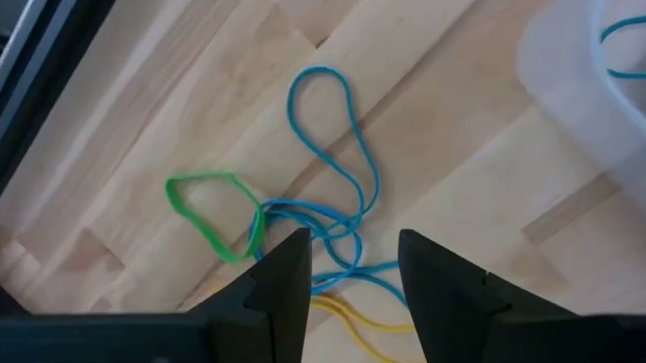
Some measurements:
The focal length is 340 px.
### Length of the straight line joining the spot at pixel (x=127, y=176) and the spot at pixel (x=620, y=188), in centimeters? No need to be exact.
26

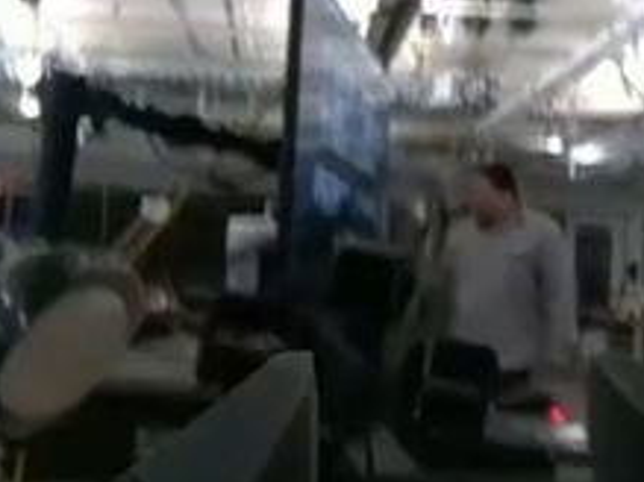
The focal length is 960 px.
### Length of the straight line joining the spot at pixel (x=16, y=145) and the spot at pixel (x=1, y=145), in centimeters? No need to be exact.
7

